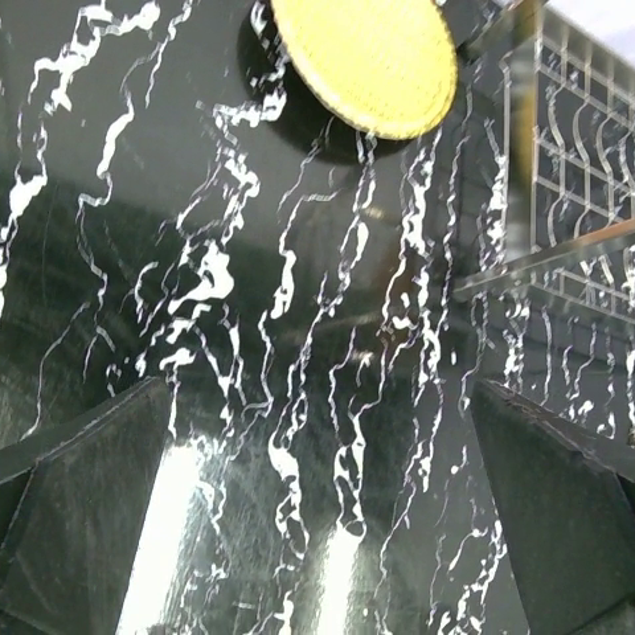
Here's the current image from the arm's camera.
the woven plate @ (375, 58) side relative to gripper (left/right): Right.
forward gap from the fingertips along the gripper's axis to the woven plate @ (375, 58): 0.38 m.
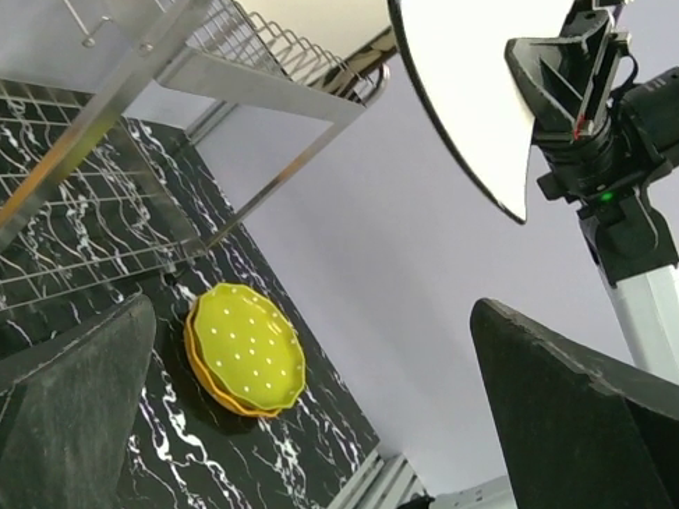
the steel dish rack @ (161, 10) side relative to gripper (left/right): Left.
forward gap from the fingertips along the gripper's axis to the steel dish rack @ (161, 10): 0.21 m.
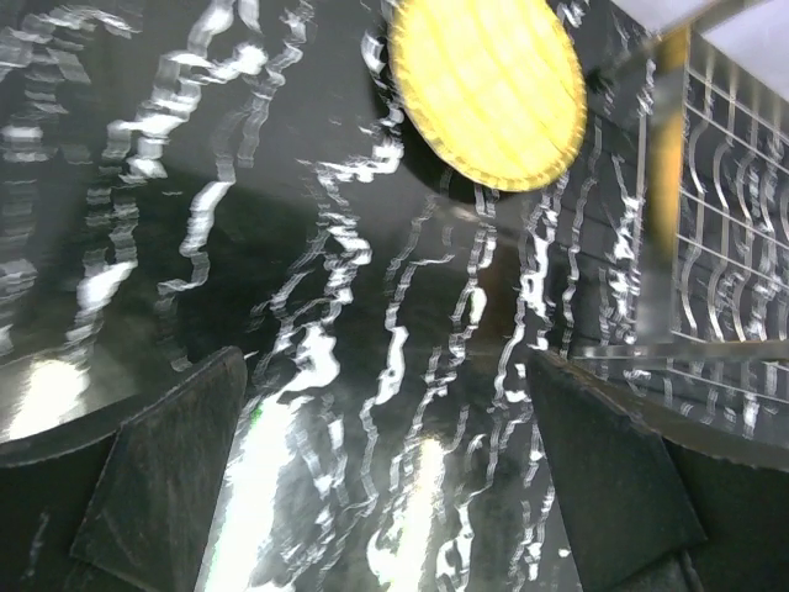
the woven plate @ (488, 77) side relative to gripper (left/right): Right.
forward gap from the fingertips along the gripper's axis to the woven plate @ (488, 77): 0.29 m.
